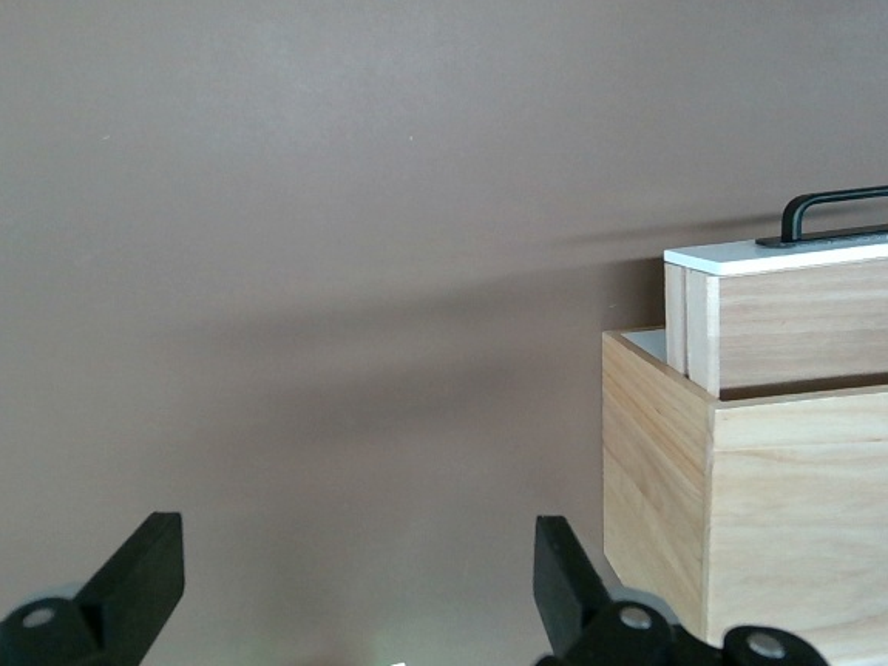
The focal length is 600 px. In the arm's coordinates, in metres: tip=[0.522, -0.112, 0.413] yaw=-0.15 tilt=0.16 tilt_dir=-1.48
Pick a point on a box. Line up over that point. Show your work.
Box: pixel (745, 504)
Where the gripper would land: (369, 261)
Gap right in the image ≈ 0.260 m
Gap up in the image ≈ -0.145 m
Image right, in the arm's axes = (cos(yaw), sin(yaw)) = (cos(-0.15), sin(-0.15)) = (0.989, -0.149)
Image up, in the arm's axes = (-sin(yaw), cos(yaw)) = (0.149, 0.989)
Move = gap right × image right + gap up × image up = 0.260 × (0.989, -0.149) + (-0.145) × (0.149, 0.989) = (0.236, -0.182) m
Target = tip + move = (0.522, -0.112) + (0.236, -0.182) = (0.758, -0.294) m
Distance to move = √(0.236² + (-0.182)²) = 0.298 m
Lined up before moving (within 0.02 m)? 0.298 ≥ 0.02, so no
